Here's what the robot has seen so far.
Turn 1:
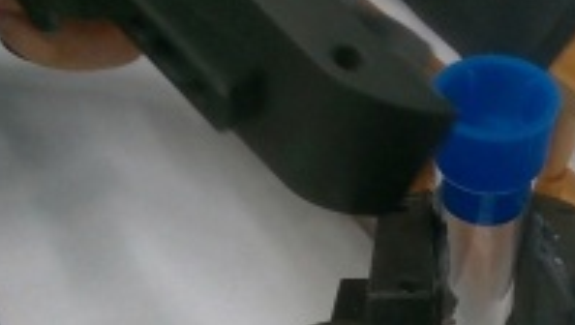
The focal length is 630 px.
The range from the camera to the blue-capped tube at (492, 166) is 7 cm.
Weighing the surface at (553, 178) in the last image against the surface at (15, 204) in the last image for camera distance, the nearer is the surface at (553, 178) in the last image.
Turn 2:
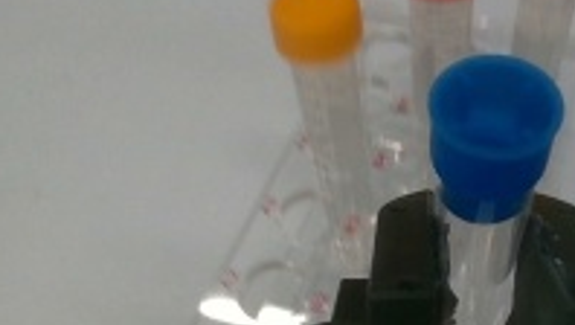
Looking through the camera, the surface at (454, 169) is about 6 cm away.
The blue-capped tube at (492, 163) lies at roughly 6 cm from the camera.
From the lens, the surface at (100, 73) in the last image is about 33 cm away.
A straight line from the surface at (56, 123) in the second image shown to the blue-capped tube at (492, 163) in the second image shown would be 28 cm long.
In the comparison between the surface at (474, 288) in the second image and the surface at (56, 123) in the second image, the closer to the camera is the surface at (474, 288) in the second image.
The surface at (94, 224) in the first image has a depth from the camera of 26 cm.
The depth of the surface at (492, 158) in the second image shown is 6 cm.
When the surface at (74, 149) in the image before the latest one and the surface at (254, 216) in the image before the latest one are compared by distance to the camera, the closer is the surface at (254, 216) in the image before the latest one.
